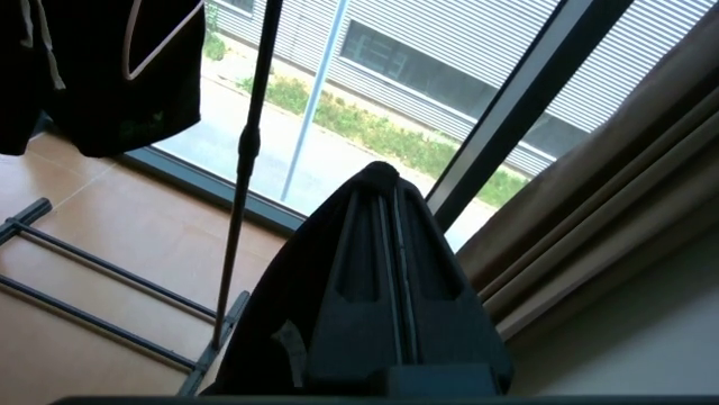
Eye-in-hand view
Is it the case that the spot at column 190, row 271 is closer to the camera than the spot at column 502, row 145? (yes/no)
no

Is it the case that the spot at column 511, row 335 is closer to the camera than the spot at column 686, row 93? (yes/no)
no

Is it the case that the spot at column 498, row 54 is closer to the camera than the spot at column 291, row 219? (yes/no)
yes

